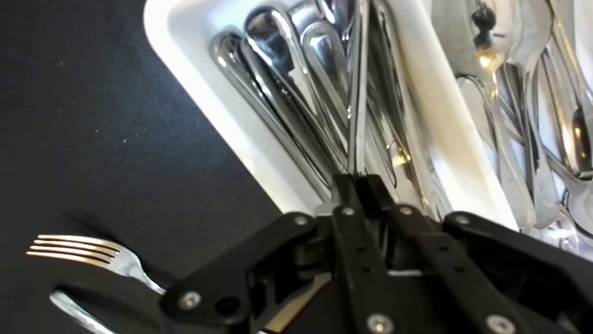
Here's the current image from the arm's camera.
(1) Is distance camera to pixel (117, 171) smaller than 10 centimeters?
Solution: no
(2) Which sits in front relative to the camera, the fork at (123, 264) or pixel (91, 127)? Reply in plain English.
Solution: Pixel (91, 127) is closest.
(3) Is pixel (362, 292) less than 10 centimeters from the camera?
Solution: yes
